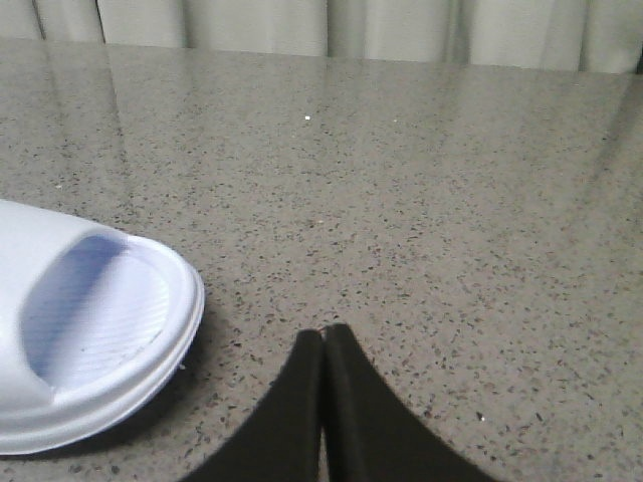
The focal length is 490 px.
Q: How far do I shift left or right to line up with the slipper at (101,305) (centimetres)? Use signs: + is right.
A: -8.2
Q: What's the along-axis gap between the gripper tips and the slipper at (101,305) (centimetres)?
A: 6.3
